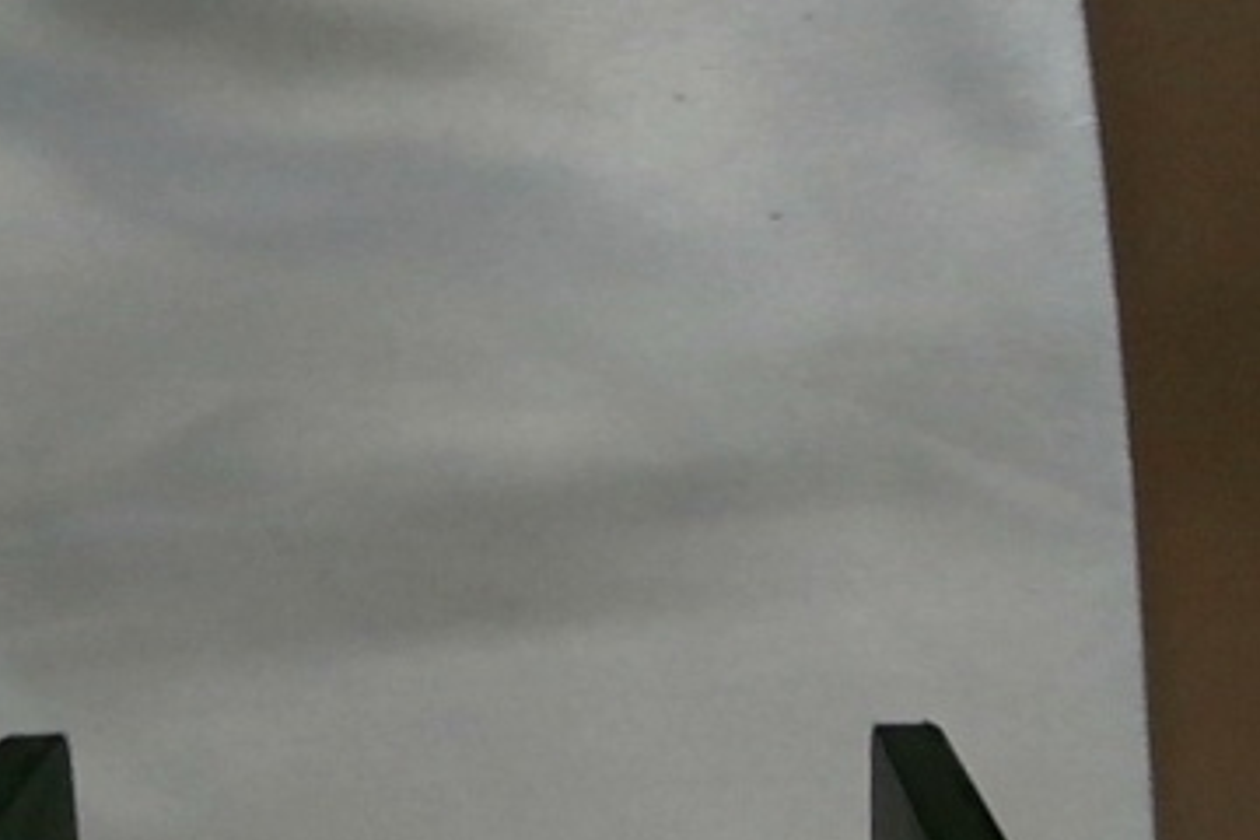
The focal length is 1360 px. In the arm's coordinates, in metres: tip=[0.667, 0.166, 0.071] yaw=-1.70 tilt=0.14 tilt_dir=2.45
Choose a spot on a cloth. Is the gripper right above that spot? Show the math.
Cloth: at (285, 194)
Going straight down, the gripper lands at: (531, 504)
Offset right in the image: about -0.039 m
Offset up in the image: about 0.054 m
Image right, in the arm's axes = (cos(yaw), sin(yaw)) = (cos(-1.70), sin(-1.70)) = (-0.129, -0.992)
Image up, in the arm's axes = (-sin(yaw), cos(yaw)) = (0.992, -0.129)
Move = offset right * image right + offset up * image up = -0.039 * (-0.129, -0.992) + 0.054 * (0.992, -0.129) = (0.059, 0.032) m
Target = tip + move = (0.667, 0.166) + (0.059, 0.032) = (0.726, 0.198) m
Length of the move = sqrt(0.059^2 + 0.032^2) = 0.067 m
Lined up (within 0.02 m)? 0.067 >= 0.02, so no
